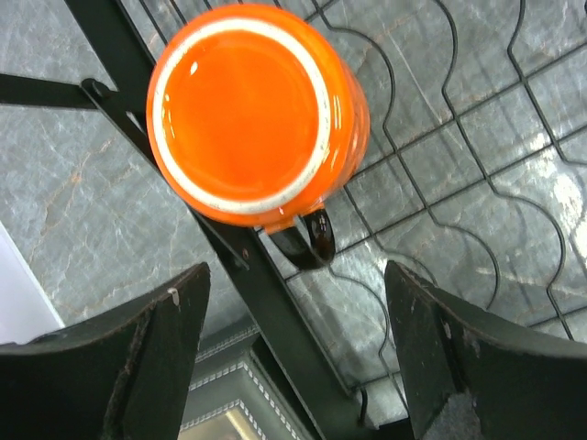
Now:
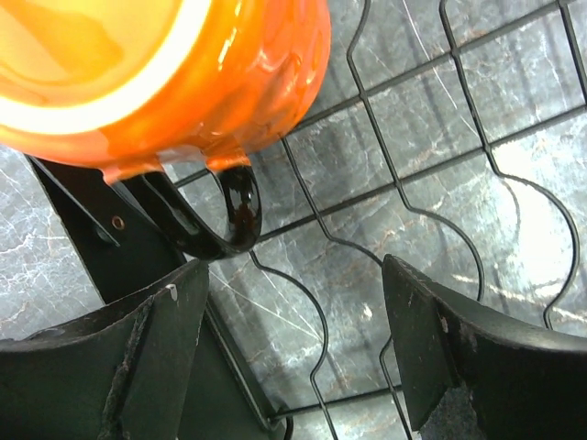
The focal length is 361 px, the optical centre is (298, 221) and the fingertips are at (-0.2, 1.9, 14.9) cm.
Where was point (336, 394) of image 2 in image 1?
[397, 368]
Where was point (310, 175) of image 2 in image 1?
[361, 206]
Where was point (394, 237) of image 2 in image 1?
[428, 246]
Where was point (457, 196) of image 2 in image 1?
[471, 211]
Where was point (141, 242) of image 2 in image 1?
[256, 266]
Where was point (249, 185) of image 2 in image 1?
[325, 222]
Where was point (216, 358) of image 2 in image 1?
[308, 346]
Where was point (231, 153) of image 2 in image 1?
[315, 205]
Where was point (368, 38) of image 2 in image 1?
[393, 109]
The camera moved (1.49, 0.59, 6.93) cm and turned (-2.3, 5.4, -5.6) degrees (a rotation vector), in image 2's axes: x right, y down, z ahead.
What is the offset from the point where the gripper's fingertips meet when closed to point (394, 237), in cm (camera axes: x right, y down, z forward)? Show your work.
Same point in image 1: (428, 246)
Lens distortion: small
Corrected for the turn = (428, 246) rotated by (2.3, -5.4, 5.6) degrees = (388, 242)
Shift in x = 388 − 394 = -6 px, too small to triangulate
Depth by eye ≈ 17.3 cm
Right of the camera = (x − centre x) × depth ÷ focal length = (394 − 298) × 17.3 ÷ 361 = 4.6 cm
Down from the camera = (y − centre y) × depth ÷ focal length = (237 − 221) × 17.3 ÷ 361 = 0.8 cm
Offset = (right, down, depth) − fingertips = (4.6, 0.8, 17.3) − (-0.2, 1.9, 14.9) = (4.8, -1.1, 2.4) cm
If I closed now, would that point be between the fingertips? no
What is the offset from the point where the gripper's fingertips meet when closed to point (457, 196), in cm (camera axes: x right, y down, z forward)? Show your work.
Same point in image 1: (471, 211)
Lens distortion: small
Corrected for the turn = (471, 211) rotated by (2.3, -5.4, 5.6) degrees = (432, 212)
Shift in x = 432 − 457 = -25 px
Pixels from centre = 432 − 298 = 134 px
Depth = (focal length × move right − pixels from centre × move ahead) ÷ shift = (361 × 1.49 − 134 × 6.93) ÷ (-25) = (537.89 − 928.62) ÷ (-25) = -390.73 ÷ (-25) = 15.6 cm
Right of the camera = (x − centre x) × depth ÷ focal length = (457 − 298) × 15.6 ÷ 361 = 6.9 cm
Down from the camera = (y − centre y) × depth ÷ focal length = (196 − 221) × 15.6 ÷ 361 = -1.1 cm
Offset = (right, down, depth) − fingertips = (6.9, -1.1, 15.6) − (-0.2, 1.9, 14.9) = (7.1, -3.0, 0.7) cm
If I closed now, would that point be between the fingertips? no
